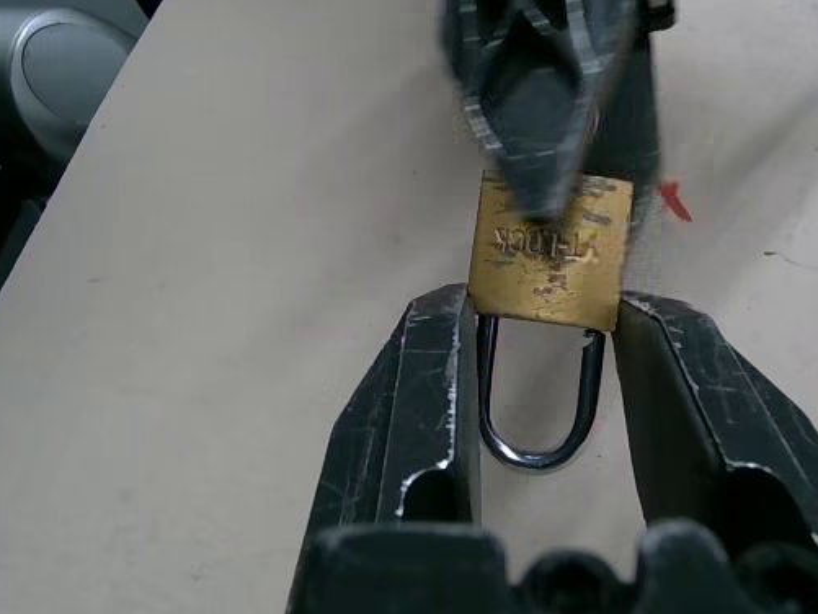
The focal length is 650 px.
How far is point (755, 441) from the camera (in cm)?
6.5
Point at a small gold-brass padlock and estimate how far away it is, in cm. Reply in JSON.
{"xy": [534, 273], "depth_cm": 9.7}
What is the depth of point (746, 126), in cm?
20.3
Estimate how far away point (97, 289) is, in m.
0.179
